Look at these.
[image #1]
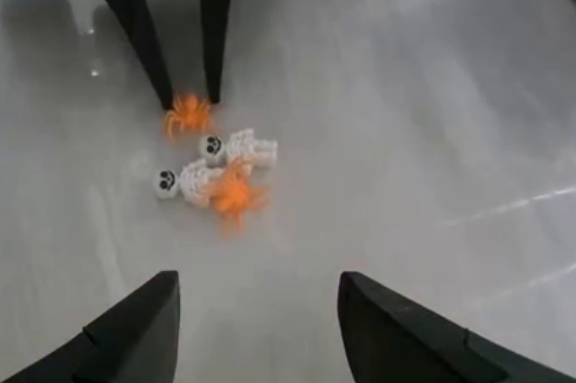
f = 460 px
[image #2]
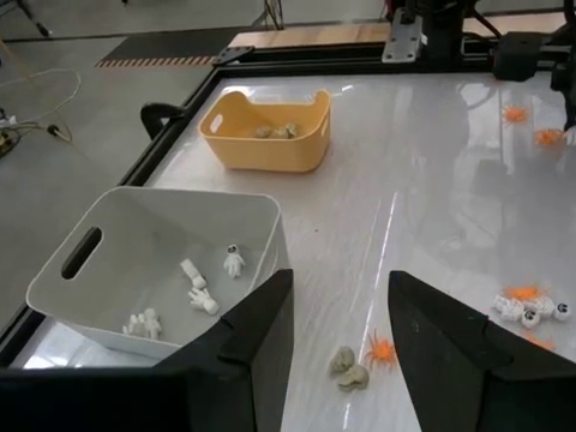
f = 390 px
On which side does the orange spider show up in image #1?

Left.

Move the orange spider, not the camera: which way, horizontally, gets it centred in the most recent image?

Left.

